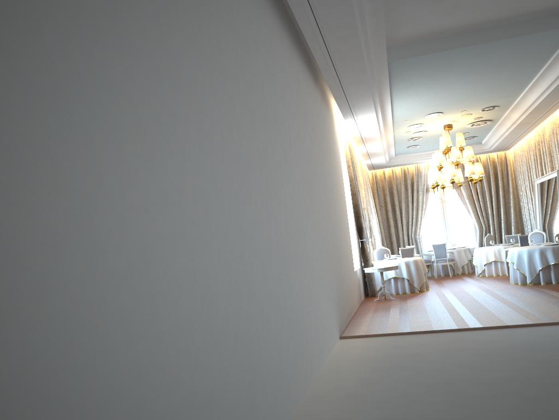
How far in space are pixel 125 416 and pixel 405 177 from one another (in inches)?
682

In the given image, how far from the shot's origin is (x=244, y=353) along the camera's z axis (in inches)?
125

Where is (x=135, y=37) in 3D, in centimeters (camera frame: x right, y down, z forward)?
(-68, -81, 228)

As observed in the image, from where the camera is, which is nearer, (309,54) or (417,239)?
(309,54)

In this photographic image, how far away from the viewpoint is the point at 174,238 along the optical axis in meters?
2.41

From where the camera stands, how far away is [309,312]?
5383mm

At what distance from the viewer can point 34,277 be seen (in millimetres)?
1469

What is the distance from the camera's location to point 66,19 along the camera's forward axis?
1784 mm

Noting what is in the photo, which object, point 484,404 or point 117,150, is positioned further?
point 484,404

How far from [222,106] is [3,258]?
223 cm

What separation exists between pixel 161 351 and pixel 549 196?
13.2 m

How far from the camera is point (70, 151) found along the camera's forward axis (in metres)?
1.71

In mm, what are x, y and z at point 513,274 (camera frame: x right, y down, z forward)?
(5592, 1543, 11547)

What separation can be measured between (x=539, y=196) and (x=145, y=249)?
14.1 metres

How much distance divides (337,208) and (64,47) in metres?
7.54

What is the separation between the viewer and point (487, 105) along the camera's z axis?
11.7 metres

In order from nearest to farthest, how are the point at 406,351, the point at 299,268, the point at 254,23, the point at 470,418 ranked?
the point at 470,418
the point at 254,23
the point at 299,268
the point at 406,351

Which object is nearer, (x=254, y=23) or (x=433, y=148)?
(x=254, y=23)

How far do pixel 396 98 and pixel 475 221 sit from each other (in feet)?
28.7

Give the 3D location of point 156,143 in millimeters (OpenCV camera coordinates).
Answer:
(-598, -322, 2351)

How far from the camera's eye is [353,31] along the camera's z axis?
246 inches

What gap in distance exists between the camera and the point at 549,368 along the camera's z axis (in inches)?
183

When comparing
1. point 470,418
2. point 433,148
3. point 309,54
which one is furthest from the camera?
point 433,148
